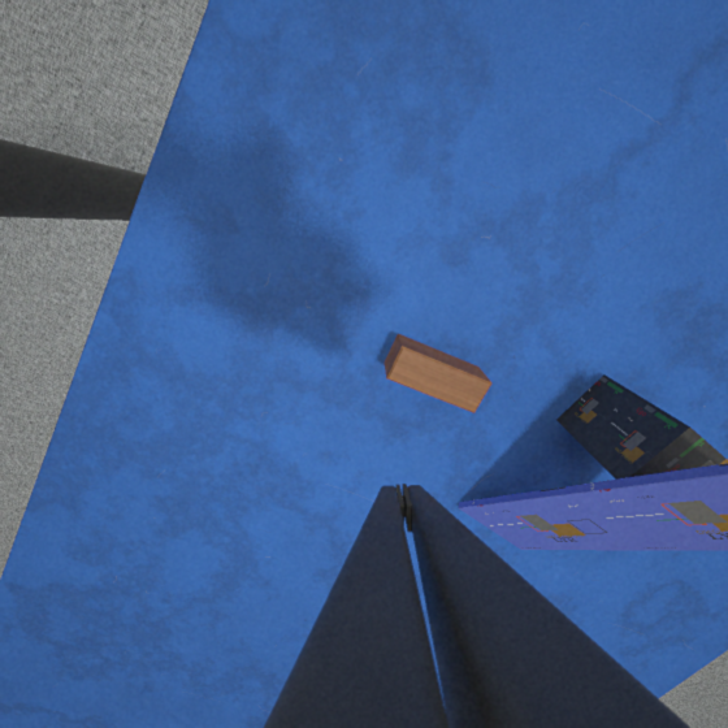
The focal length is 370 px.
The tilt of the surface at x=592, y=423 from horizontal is 90 degrees.
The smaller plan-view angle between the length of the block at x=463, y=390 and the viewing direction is 67 degrees.
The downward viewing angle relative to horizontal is 70 degrees.
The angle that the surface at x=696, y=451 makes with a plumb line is 90 degrees.
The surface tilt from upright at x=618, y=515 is 53 degrees.
